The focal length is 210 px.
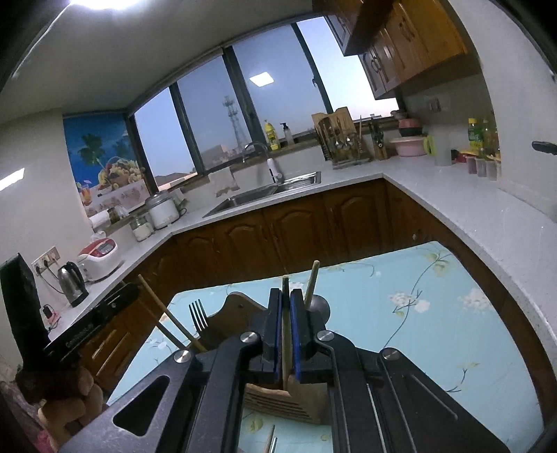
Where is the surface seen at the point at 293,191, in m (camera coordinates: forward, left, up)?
(1.232, -0.062, 0.279)

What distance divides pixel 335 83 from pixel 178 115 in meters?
1.534

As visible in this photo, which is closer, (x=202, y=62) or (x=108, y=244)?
(x=108, y=244)

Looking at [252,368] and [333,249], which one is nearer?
[252,368]

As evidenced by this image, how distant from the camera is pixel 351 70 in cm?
132.1

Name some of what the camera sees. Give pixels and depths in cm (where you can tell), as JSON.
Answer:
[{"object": "dark-tipped chopstick", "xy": [286, 335]}, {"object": "fork", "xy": [197, 314]}, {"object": "slotted wooden utensil holder", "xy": [279, 401], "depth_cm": 17.8}, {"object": "spoon", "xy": [320, 305]}]

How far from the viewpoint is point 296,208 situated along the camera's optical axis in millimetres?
1202

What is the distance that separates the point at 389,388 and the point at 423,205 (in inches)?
27.01

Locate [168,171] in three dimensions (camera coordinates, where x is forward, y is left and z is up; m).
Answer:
(1.982, 1.228, 0.726)

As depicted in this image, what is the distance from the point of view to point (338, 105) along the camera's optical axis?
1.493 meters

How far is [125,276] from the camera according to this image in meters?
0.965

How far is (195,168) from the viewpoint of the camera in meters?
1.936

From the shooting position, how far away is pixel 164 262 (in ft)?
4.269

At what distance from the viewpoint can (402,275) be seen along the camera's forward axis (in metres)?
0.399

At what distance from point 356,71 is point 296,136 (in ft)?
2.691

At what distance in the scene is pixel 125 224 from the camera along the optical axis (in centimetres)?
152.2

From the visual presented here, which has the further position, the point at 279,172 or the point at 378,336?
the point at 279,172

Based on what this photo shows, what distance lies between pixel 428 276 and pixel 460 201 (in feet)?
1.021
